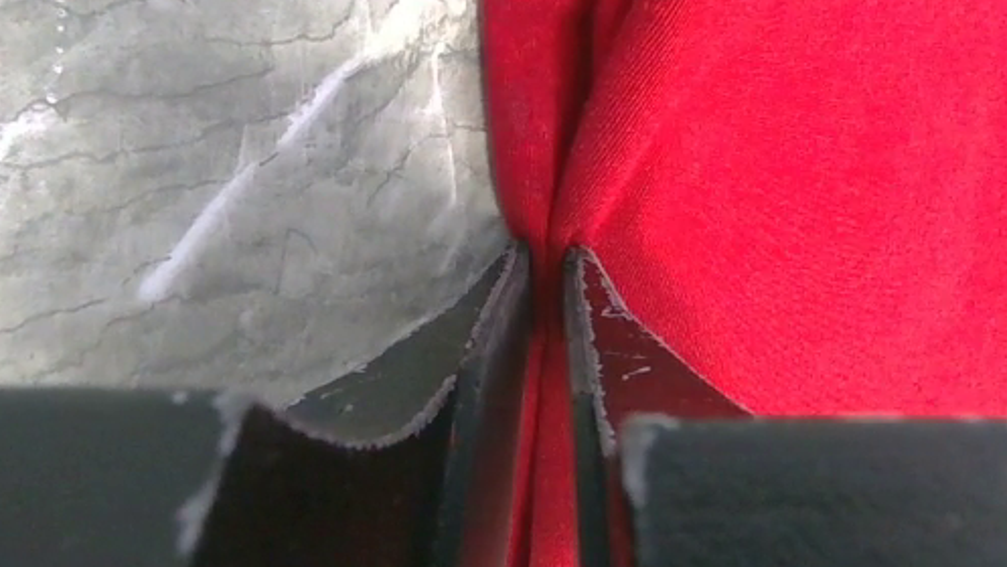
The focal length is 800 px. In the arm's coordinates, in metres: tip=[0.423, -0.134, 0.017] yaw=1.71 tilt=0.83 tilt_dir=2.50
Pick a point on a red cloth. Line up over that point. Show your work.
Red cloth: at (854, 33)
Where the gripper would land: (543, 263)
Gap right in the image ≈ 0.064 m
Gap up in the image ≈ 0.039 m
Image right, in the arm's axes = (cos(yaw), sin(yaw)) = (cos(1.71), sin(1.71)) = (-0.139, 0.990)
Image up, in the arm's axes = (-sin(yaw), cos(yaw)) = (-0.990, -0.139)
Move = gap right × image right + gap up × image up = 0.064 × (-0.139, 0.990) + 0.039 × (-0.990, -0.139) = (-0.048, 0.058) m
Goal = tip + move = (0.423, -0.134) + (-0.048, 0.058) = (0.375, -0.076) m
Length of the move = √((-0.048)² + 0.058²) = 0.075 m
Already lined up (within 0.02 m)? 0.075 ≥ 0.02, so no
